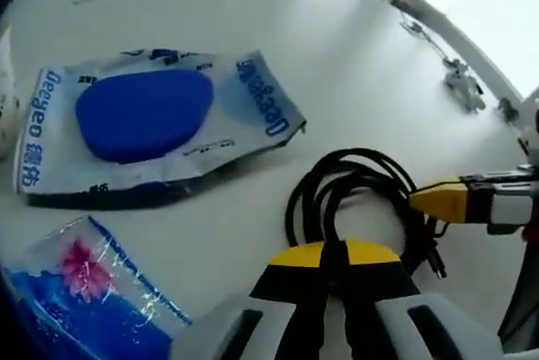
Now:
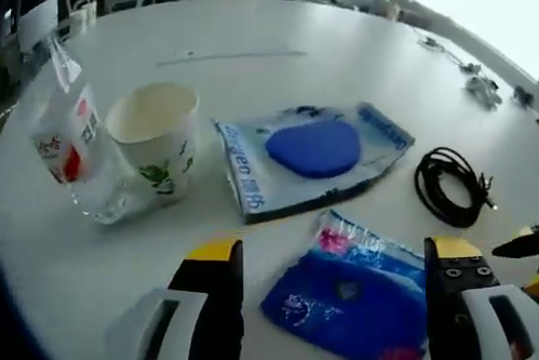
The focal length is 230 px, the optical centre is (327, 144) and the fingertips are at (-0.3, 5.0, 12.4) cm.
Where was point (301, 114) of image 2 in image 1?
[155, 60]
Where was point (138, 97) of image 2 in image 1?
out of view
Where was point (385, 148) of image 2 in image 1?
[244, 128]
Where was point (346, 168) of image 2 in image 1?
[156, 151]
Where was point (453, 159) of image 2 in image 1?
[393, 172]
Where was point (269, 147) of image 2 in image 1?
[78, 102]
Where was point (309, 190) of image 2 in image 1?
[83, 178]
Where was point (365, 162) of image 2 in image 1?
[195, 148]
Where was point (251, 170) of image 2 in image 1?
[43, 132]
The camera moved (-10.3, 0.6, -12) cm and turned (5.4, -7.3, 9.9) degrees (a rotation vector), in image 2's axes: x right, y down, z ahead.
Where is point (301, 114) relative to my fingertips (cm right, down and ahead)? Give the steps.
In image 1: (155, 60)
Lens distortion: too large to triangulate
Depth by eye ≈ 28.5 cm
Right of the camera = (x − centre x) × depth ÷ focal length = (301 − 327) × 28.5 ÷ 230 = -3.2 cm
Down from the camera = (y − centre y) × depth ÷ focal length = (114 − 144) × 28.5 ÷ 230 = -3.7 cm
From the fingertips = (right, down, depth) − fingertips = (-3.2, -3.7, 28.5) − (-0.3, 5.0, 12.4) = (-2.9, -8.7, 16.1) cm
Between the fingers? no
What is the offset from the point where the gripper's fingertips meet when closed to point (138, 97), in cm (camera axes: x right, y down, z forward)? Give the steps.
In image 1: out of view, so can't triangulate
Depth by eye ≈ 13.1 cm
Right of the camera ≈ -14.7 cm
Down from the camera ≈ -3.6 cm
From the fingertips = (right, down, depth) − fingertips = (-14.7, -3.6, 13.1) − (-0.3, 5.0, 12.4) = (-14.4, -8.6, 0.7) cm
Between the fingers? no
